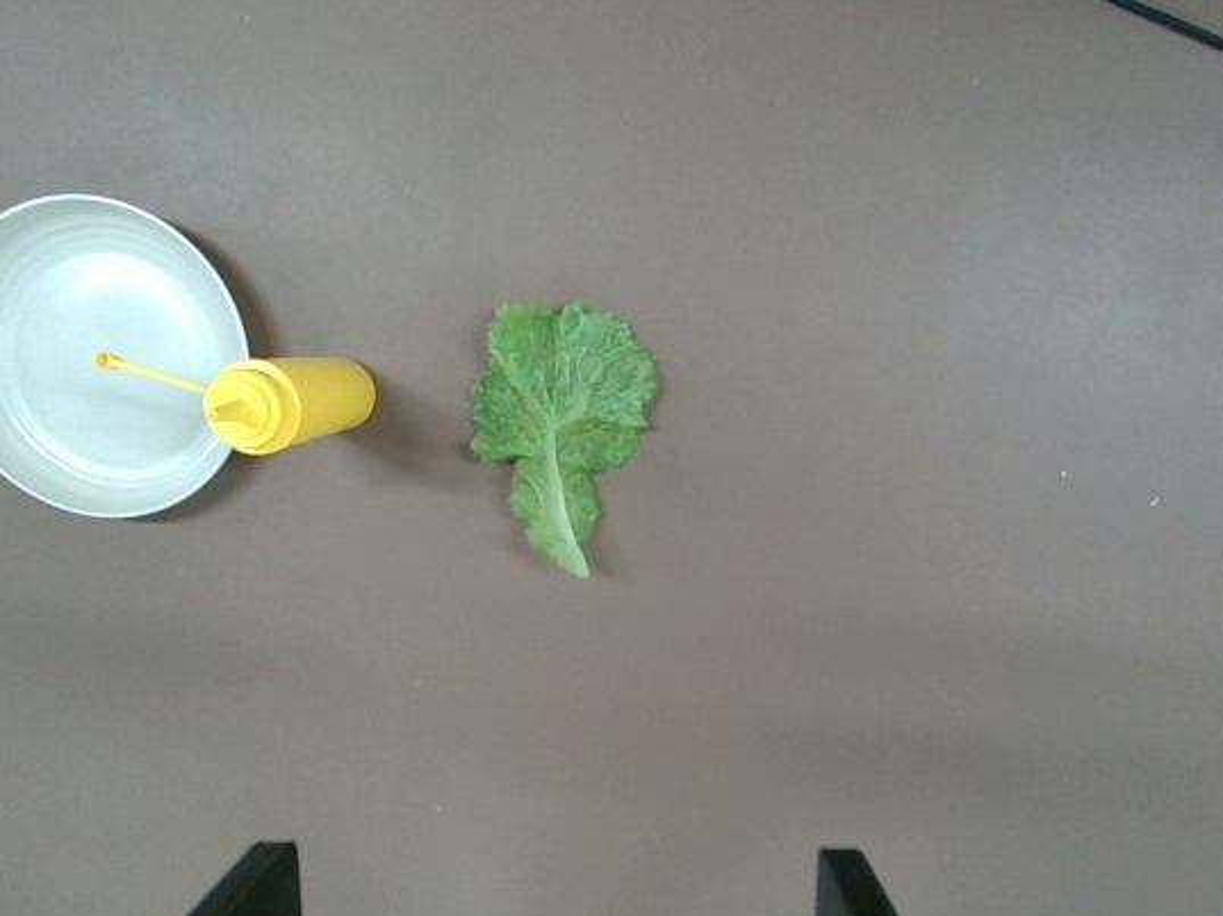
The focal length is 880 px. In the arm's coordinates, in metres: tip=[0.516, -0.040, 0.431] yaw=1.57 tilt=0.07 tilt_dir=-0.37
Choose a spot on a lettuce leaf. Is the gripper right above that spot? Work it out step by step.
Lettuce leaf: pixel (565, 386)
Where the gripper would land: (618, 520)
Error right in the picture ≈ -0.032 m
Error up in the picture ≈ 0.088 m
Picture right, in the arm's axes = (cos(yaw), sin(yaw)) = (cos(1.57), sin(1.57)) = (0.001, 1.000)
Picture up, in the arm's axes = (-sin(yaw), cos(yaw)) = (-1.000, 0.001)
Move = error right · picture right + error up · picture up = -0.032 · (0.001, 1.000) + 0.088 · (-1.000, 0.001) = (-0.088, -0.032) m
New position = tip + move = (0.516, -0.040) + (-0.088, -0.032) = (0.428, -0.072) m
Distance to move = √((-0.088)² + (-0.032)²) = 0.094 m
Lined up (within 0.02 m)? 0.094 ≥ 0.02, so no
